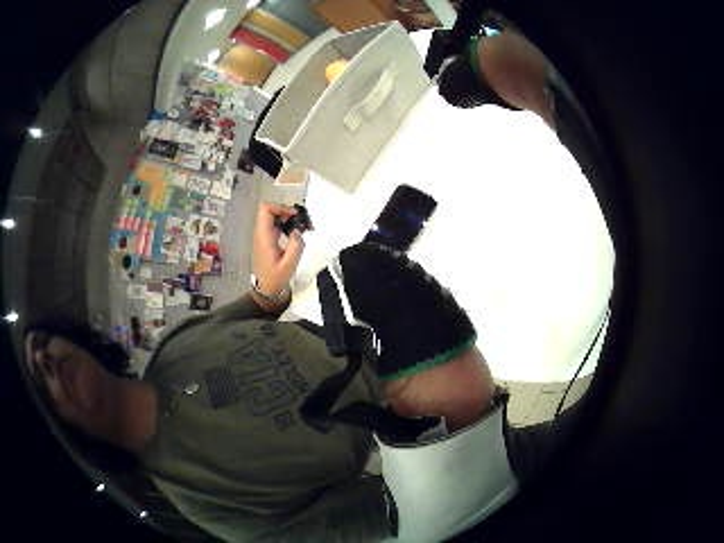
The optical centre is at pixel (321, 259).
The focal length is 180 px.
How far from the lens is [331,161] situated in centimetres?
24.7

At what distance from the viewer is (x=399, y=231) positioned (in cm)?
22.1

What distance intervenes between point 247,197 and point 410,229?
3.001m

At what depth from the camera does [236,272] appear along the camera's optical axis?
8.170ft

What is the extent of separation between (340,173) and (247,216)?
9.133ft

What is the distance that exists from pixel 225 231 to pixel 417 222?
2691 mm

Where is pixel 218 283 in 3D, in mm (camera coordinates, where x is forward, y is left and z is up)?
(2246, 1454, -343)

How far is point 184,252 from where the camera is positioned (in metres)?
1.900

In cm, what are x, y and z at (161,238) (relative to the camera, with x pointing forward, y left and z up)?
(167.3, 197.1, 26.1)

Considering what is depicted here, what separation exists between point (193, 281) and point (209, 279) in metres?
0.229

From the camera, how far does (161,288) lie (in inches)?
64.11

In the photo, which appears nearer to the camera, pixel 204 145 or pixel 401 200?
pixel 401 200

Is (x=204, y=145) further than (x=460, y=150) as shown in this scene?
Yes

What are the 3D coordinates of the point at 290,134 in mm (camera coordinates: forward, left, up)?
(393, 80, 328)

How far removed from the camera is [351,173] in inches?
11.11

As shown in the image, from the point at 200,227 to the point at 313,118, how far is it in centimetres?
252.9

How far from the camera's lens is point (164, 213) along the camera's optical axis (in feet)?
5.557

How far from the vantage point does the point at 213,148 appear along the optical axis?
2.205 meters

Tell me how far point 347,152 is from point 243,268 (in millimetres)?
2663

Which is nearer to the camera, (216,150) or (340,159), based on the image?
(340,159)

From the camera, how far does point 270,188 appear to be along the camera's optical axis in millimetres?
2579
